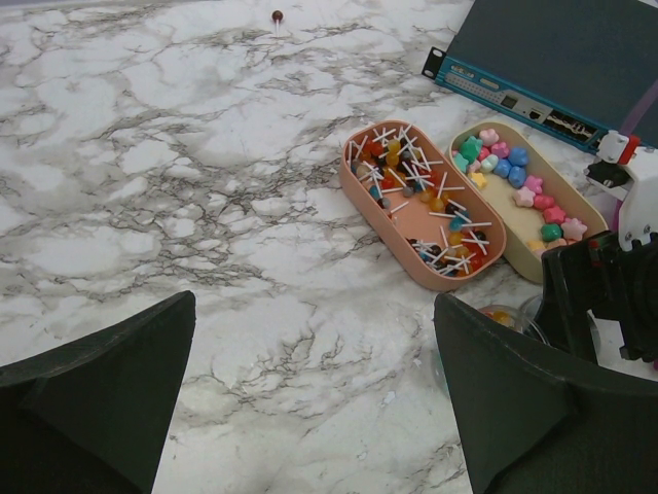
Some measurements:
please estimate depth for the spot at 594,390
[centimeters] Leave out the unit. 6.2
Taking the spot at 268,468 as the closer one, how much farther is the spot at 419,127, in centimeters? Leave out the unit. 17.3
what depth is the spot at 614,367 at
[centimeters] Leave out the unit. 39.8
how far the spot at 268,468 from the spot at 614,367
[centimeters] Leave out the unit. 34.6
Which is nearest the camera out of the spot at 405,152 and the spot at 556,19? spot at 405,152
